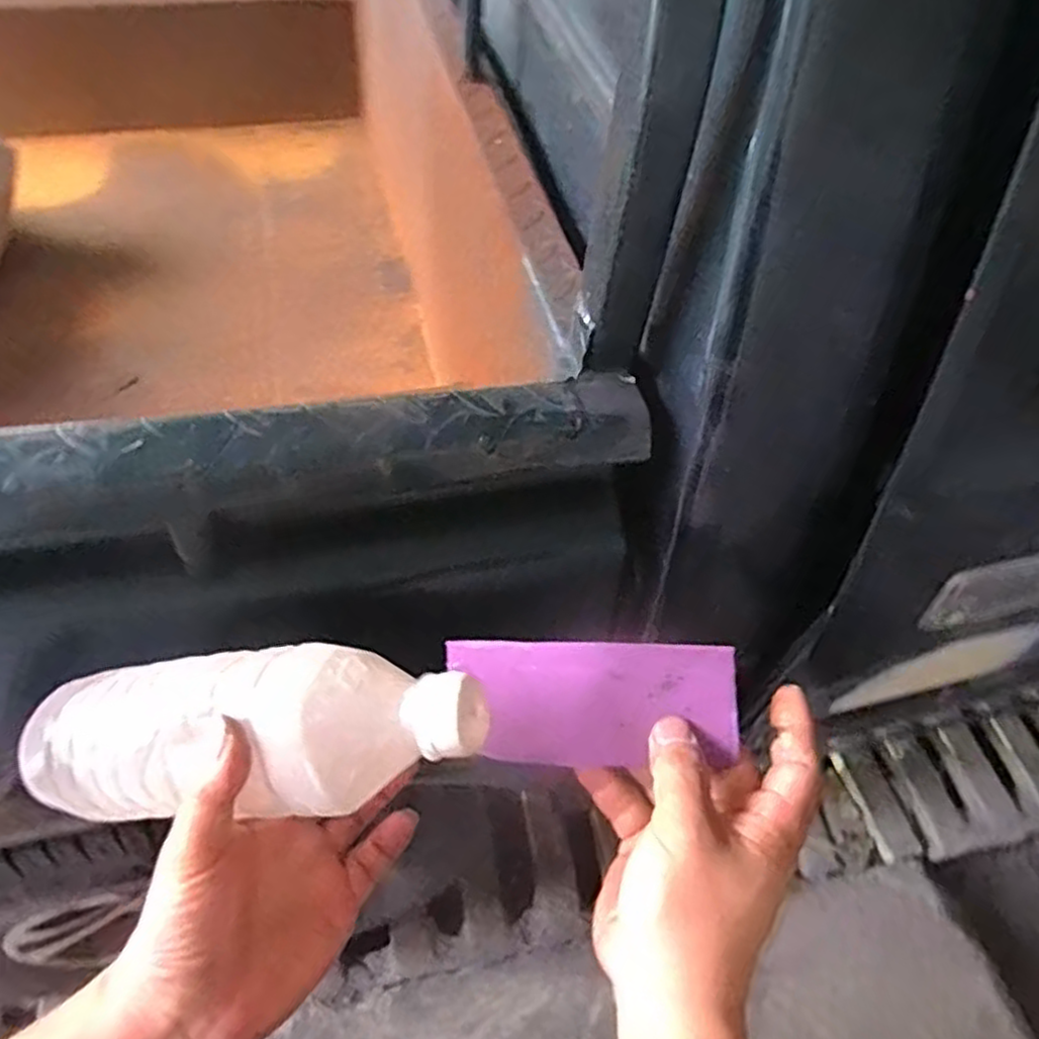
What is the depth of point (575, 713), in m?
0.354
